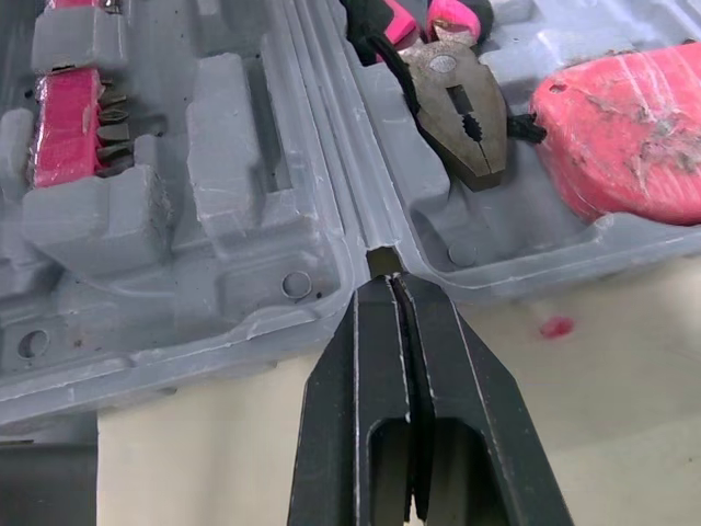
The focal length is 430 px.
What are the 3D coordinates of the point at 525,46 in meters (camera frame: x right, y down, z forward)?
(0.058, -0.071, 0.142)

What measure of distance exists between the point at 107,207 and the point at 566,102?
132mm

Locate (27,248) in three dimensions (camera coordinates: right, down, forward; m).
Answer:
(-0.095, -0.004, 0.126)

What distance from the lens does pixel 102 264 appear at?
0.391ft

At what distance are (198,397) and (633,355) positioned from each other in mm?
113

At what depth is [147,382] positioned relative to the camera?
9.5cm

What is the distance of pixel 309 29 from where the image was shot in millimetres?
146

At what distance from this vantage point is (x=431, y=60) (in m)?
0.14

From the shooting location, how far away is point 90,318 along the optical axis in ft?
0.39

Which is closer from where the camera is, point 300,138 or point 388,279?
point 388,279

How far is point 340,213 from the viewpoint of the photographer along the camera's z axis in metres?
0.11

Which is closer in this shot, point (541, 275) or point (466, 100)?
point (541, 275)

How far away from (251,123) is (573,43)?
0.347 feet

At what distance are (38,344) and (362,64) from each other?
0.13 metres

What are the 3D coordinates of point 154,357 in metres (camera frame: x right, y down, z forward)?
(-0.044, 0.022, 0.097)

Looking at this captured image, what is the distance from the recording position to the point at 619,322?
0.11m

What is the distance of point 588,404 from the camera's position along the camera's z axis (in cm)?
10.7

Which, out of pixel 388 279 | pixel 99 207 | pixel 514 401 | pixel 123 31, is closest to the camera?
pixel 514 401

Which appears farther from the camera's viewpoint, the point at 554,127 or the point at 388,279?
the point at 554,127

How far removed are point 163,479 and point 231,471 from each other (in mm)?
16

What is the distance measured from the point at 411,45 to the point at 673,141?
0.08 m

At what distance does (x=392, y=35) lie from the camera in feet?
0.47

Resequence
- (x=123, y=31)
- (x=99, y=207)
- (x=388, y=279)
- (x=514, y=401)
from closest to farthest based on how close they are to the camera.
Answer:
(x=514, y=401) < (x=388, y=279) < (x=99, y=207) < (x=123, y=31)
